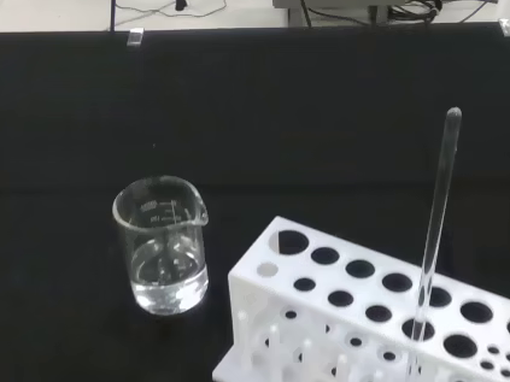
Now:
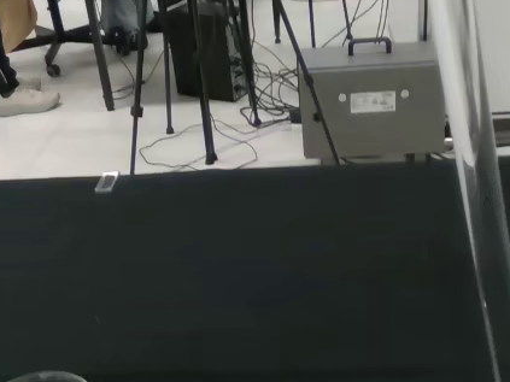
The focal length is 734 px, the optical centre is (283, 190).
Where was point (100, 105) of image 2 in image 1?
out of view
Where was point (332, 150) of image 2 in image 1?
[301, 1]
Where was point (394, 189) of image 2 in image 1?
[375, 50]
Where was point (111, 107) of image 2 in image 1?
out of view
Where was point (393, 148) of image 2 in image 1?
[358, 1]
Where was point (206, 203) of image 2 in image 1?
[223, 57]
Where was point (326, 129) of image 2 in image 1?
out of view
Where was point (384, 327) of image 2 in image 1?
[369, 155]
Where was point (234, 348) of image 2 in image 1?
[262, 169]
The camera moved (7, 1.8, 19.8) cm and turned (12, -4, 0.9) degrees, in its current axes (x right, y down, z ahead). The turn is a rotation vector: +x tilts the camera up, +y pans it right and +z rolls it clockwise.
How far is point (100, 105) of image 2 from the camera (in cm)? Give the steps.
Same point in image 1: out of view, so can't triangulate
Estimated depth ≈ 323.3 cm
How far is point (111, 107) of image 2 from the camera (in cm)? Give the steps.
Same point in image 1: out of view, so can't triangulate
Estimated depth ≈ 319.5 cm
